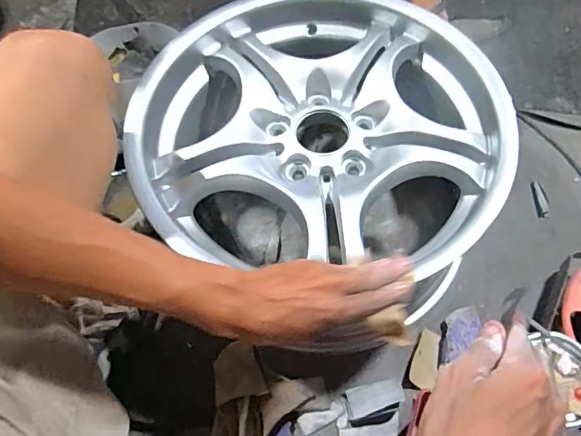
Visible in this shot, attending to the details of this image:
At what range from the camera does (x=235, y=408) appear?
63.5 centimetres

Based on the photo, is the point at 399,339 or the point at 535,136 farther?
the point at 535,136

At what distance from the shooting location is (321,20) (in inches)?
27.42

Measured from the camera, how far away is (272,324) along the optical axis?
412mm

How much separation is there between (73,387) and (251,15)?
1.633 ft

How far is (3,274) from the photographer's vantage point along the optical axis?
34.6 centimetres

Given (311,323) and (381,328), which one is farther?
(381,328)

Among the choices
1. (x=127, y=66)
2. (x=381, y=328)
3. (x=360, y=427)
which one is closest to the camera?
(x=381, y=328)

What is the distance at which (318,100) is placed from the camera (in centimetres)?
64.3

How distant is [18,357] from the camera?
42.5 cm

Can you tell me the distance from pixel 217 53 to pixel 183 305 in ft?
1.302

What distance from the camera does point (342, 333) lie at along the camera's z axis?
652 mm

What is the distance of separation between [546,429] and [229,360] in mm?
457

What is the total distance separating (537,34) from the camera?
3.025ft

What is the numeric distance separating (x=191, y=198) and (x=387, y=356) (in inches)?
12.90

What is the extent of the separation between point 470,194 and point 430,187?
154 millimetres

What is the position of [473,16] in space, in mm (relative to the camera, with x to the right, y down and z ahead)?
(365, -401, 959)

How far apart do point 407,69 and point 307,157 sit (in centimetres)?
21.0

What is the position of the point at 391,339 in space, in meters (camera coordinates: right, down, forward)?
(0.099, 0.117, 0.482)

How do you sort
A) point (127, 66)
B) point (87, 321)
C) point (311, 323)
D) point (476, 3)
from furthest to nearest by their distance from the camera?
point (476, 3) > point (127, 66) > point (87, 321) > point (311, 323)

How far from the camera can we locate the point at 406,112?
593 millimetres

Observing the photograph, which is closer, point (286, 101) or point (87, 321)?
point (87, 321)

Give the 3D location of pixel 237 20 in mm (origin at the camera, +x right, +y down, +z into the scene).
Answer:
(-72, -269, 681)
